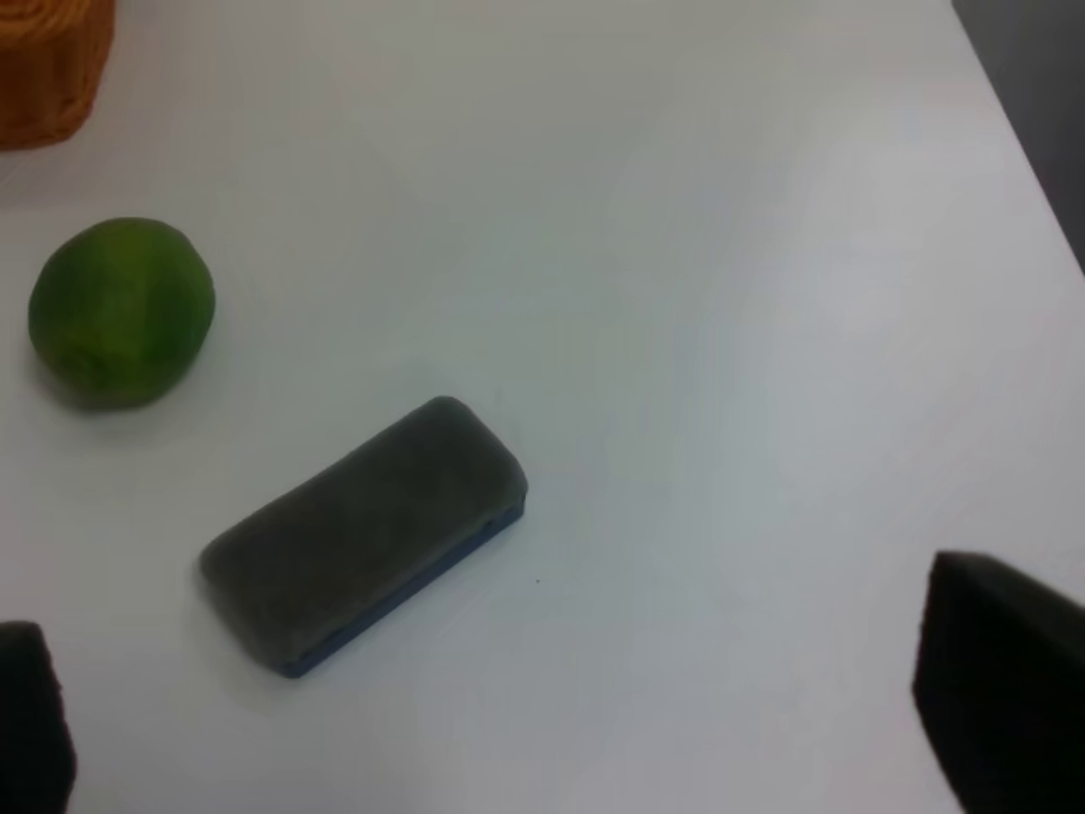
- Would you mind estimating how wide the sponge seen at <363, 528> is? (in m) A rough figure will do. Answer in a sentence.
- To fit around the sponge seen at <363, 528>, the fingers should spread 0.05m.
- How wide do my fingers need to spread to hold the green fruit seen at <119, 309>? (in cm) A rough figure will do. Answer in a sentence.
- The width across the green fruit seen at <119, 309> works out to 6cm.
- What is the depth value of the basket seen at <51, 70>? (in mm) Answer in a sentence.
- The basket seen at <51, 70> is at a depth of 353mm.
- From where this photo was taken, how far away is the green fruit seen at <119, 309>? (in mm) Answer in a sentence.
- The green fruit seen at <119, 309> has a depth from the camera of 310mm.
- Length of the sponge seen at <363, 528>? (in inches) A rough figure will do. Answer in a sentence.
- The object referred to as the sponge seen at <363, 528> is roughly 4in long.
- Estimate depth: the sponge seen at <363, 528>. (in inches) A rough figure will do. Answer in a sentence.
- From the lens, the sponge seen at <363, 528> is about 12in away.
